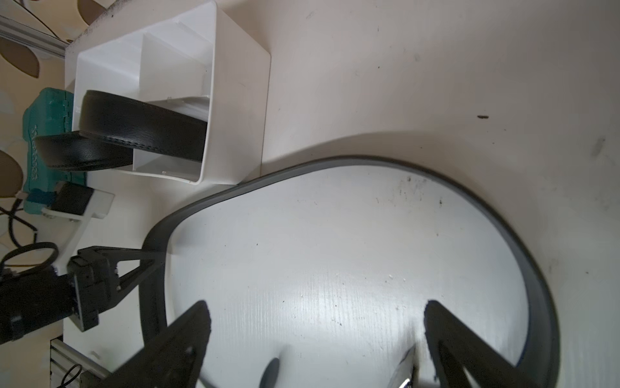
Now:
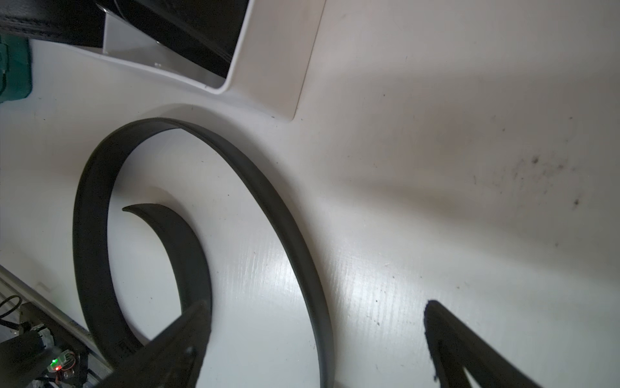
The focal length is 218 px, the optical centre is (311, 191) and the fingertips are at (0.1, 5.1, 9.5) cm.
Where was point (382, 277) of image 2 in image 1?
[335, 285]
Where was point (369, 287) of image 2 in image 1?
[329, 296]
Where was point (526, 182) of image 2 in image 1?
[407, 195]
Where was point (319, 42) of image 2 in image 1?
[267, 129]
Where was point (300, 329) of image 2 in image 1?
[288, 344]
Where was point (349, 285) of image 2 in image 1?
[316, 297]
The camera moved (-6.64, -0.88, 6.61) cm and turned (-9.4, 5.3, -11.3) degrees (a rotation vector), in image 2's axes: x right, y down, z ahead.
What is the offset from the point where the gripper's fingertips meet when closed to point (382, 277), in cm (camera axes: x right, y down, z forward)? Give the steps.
In image 1: (335, 285)
Lens distortion: small
With the camera's turn undone = (335, 285) rotated by (9.4, -5.3, 11.3) degrees = (300, 246)
Parallax in x = 300 - 382 = -82 px
Pixels from centre = 300 - 311 = -11 px
Depth = (focal length × move right - pixels from centre × move ahead) / parallax = (218 × (-6.64) - (-11) × 6.61) / (-82) = (-1447.52 - (-72.71)) / (-82) = -1374.81 / (-82) = 16.8 cm
Right of the camera ≈ 5.4 cm
Down from the camera ≈ 6.2 cm
From the fingertips = (right, down, depth) - fingertips = (5.4, 6.2, 16.8) - (0.1, 5.1, 9.5) = (5.3, 1.1, 7.3) cm
Would the fingertips close on that exact spot? no
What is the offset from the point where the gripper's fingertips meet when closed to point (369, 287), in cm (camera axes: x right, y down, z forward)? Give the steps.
In image 1: (329, 296)
Lens distortion: small
With the camera's turn undone = (329, 296) rotated by (9.4, -5.3, 11.3) degrees = (292, 255)
Parallax in x = 292 - 369 = -77 px
Pixels from centre = 292 - 311 = -19 px
Depth = (focal length × move right - pixels from centre × move ahead) / parallax = (218 × (-6.64) - (-19) × 6.61) / (-77) = (-1447.52 - (-125.59)) / (-77) = -1321.93 / (-77) = 17.2 cm
Right of the camera ≈ 4.6 cm
Down from the camera ≈ 7.0 cm
From the fingertips = (right, down, depth) - fingertips = (4.6, 7.0, 17.2) - (0.1, 5.1, 9.5) = (4.5, 1.9, 7.7) cm
Would the fingertips close on that exact spot? no
